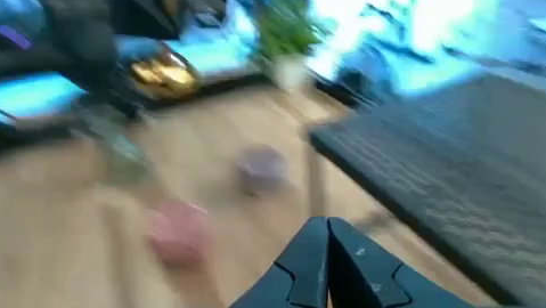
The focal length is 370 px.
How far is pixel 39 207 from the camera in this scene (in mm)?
480

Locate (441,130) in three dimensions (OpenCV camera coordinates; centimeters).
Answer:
(13.4, -1.9, 28.6)

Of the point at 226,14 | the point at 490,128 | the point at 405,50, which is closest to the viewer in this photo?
the point at 490,128

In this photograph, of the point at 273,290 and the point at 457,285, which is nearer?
the point at 273,290

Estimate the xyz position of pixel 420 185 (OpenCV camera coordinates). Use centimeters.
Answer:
(9.6, 2.0, 23.3)

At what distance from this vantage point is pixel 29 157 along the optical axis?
58.9 cm

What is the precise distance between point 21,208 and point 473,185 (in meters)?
0.516

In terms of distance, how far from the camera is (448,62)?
9.836 feet

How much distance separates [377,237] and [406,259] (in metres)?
0.038

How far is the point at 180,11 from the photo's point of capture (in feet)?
1.350

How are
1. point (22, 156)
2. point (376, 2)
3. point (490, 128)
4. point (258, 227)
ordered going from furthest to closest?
point (376, 2), point (22, 156), point (258, 227), point (490, 128)

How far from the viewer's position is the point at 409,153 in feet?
0.866

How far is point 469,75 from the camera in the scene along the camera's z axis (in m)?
0.364

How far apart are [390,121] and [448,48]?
3405 mm

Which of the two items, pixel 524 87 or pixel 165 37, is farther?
pixel 165 37

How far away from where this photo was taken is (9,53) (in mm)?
846

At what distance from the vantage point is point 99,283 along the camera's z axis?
365mm

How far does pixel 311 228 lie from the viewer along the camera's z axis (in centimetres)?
9.4

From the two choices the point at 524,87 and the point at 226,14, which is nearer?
the point at 524,87

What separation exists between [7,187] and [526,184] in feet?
1.987

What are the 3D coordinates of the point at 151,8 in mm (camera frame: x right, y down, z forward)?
(-123, -147, 387)

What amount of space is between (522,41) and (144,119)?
12.126 feet

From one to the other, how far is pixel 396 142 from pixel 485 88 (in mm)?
135
